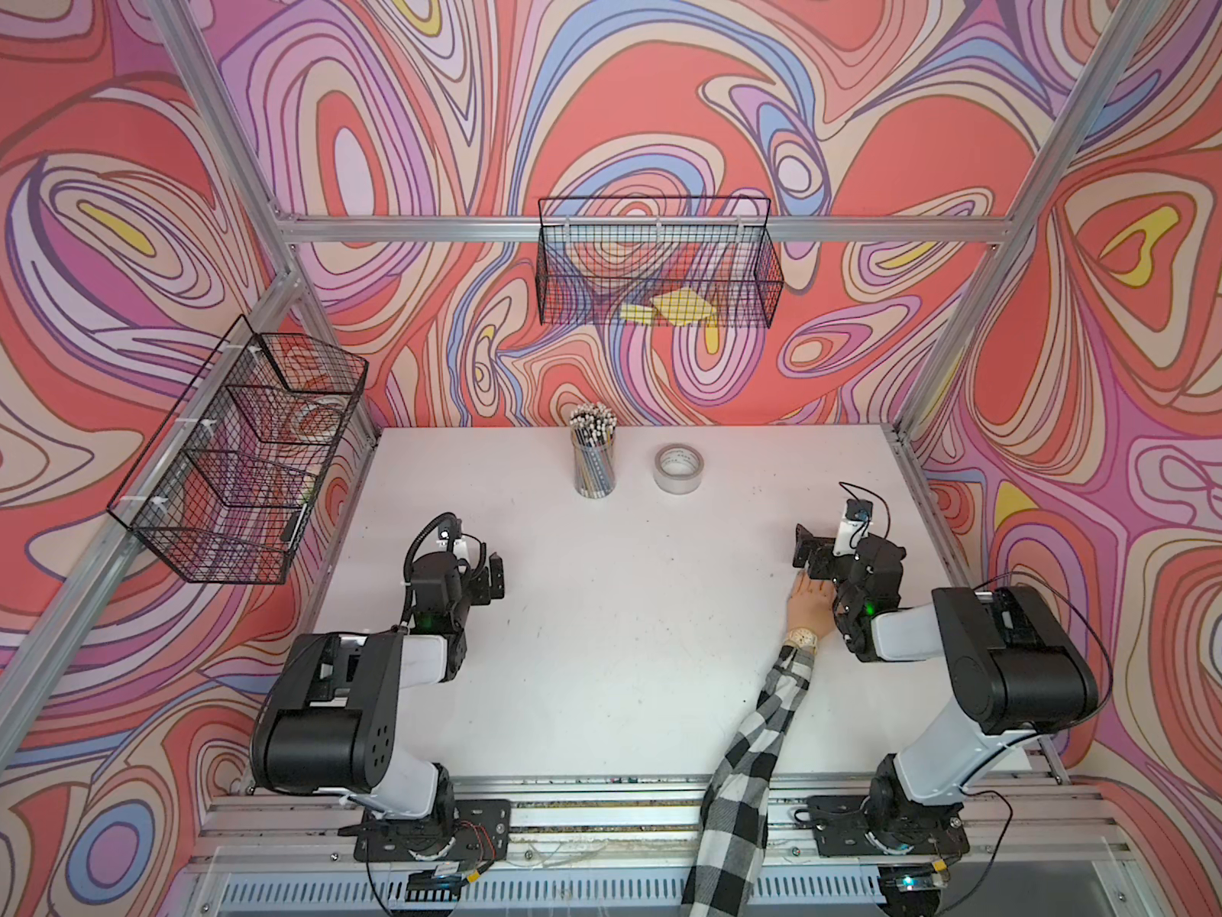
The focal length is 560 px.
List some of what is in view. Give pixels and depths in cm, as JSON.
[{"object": "clear tape roll", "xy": [677, 468], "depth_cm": 115.1}, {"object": "yellow sticky notes", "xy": [678, 306], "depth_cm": 93.2}]
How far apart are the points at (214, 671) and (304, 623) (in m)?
0.215
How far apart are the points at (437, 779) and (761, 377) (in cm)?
92.7
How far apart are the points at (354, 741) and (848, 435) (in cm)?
114.9
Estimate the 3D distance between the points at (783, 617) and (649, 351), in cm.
56.8
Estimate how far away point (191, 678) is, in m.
0.746
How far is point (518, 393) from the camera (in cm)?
120.2
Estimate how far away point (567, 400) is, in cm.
121.0
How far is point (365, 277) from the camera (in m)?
0.990
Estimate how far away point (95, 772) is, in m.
0.601
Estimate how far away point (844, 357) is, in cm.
114.6
